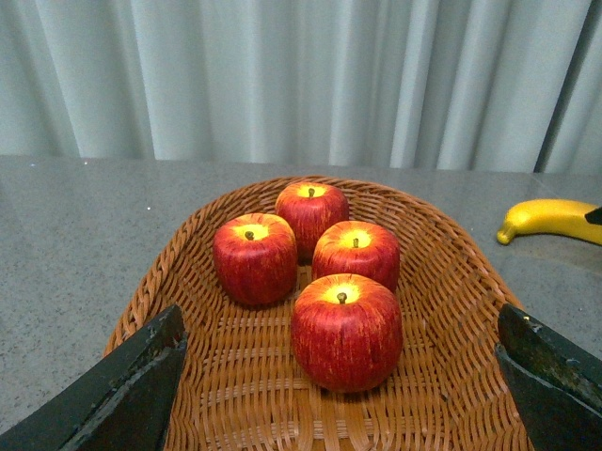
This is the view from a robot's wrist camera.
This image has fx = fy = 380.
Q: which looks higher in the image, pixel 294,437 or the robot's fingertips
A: The robot's fingertips are higher in the image.
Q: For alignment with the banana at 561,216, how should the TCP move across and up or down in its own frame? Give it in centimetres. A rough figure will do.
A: It's 29 centimetres to the right and 13 centimetres down in the gripper's frame.
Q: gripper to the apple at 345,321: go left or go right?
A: I'd say right.
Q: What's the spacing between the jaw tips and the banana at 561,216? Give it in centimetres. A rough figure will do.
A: Approximately 44 centimetres.
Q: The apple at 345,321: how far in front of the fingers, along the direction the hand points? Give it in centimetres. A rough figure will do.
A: Still 8 centimetres.
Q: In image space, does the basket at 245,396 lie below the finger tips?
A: Yes.
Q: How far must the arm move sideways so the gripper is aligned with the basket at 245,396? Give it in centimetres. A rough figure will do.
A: About 4 centimetres to the left.
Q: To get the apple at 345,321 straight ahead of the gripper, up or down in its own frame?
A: To aim directly at the apple at 345,321, the end effector must shift, in its own frame, down.
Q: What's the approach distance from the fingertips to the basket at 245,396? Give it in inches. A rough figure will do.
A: Estimated 3 inches.
